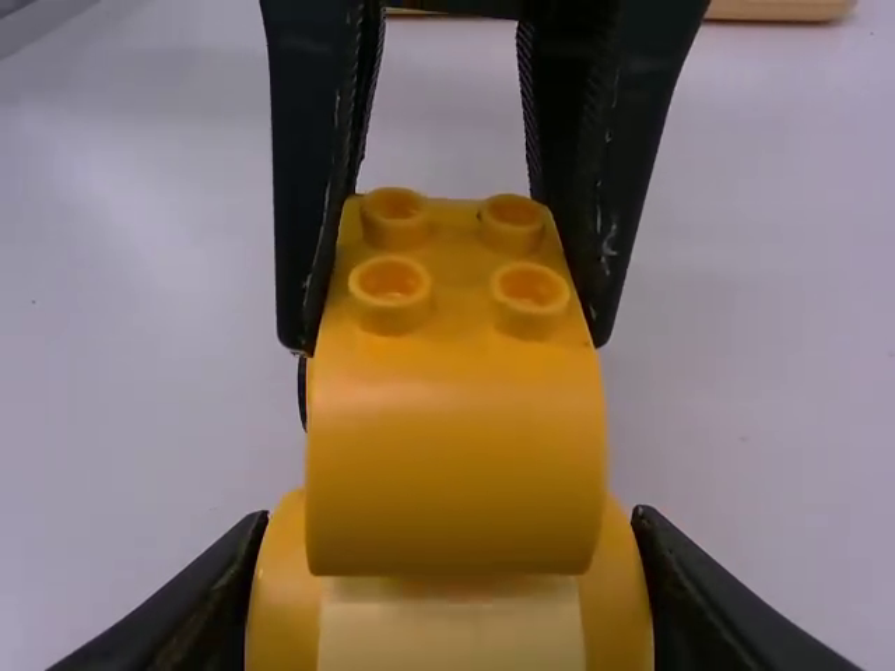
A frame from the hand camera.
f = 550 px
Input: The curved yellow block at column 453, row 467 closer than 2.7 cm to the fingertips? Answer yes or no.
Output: no
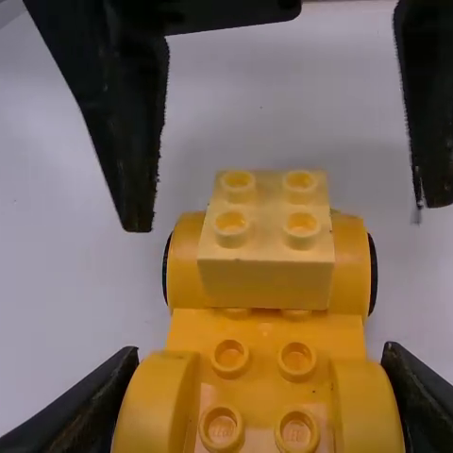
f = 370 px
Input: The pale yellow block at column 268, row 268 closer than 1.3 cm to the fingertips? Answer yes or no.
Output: no
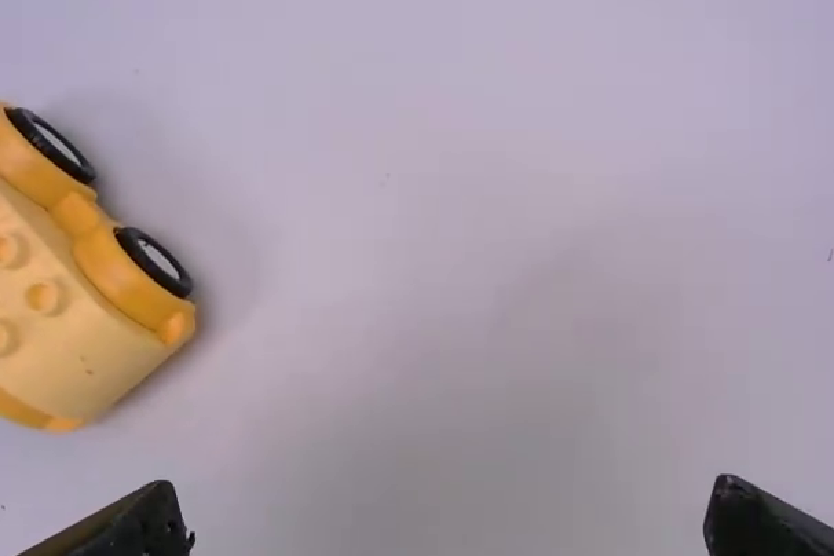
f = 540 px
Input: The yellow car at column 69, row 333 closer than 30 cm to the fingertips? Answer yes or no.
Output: yes
